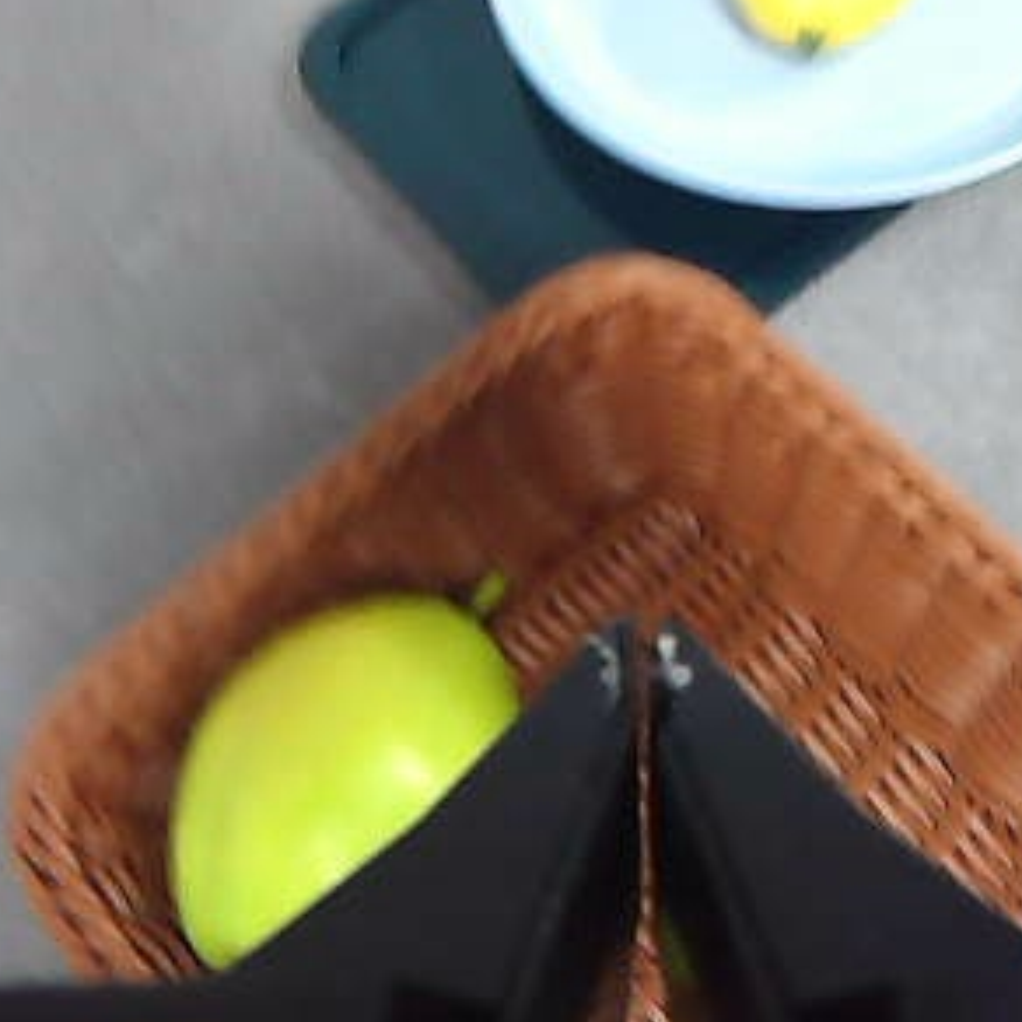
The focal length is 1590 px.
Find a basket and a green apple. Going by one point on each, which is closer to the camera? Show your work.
Basket: pixel (628, 449), depth: about 40.0 cm
Green apple: pixel (355, 719), depth: about 31.8 cm
Compare the depths: 31.8 < 40.0
Closer: green apple
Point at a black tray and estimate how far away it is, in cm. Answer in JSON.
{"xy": [411, 71], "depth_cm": 47.7}
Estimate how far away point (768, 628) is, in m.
0.386
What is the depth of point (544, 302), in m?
0.372
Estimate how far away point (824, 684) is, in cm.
38.2
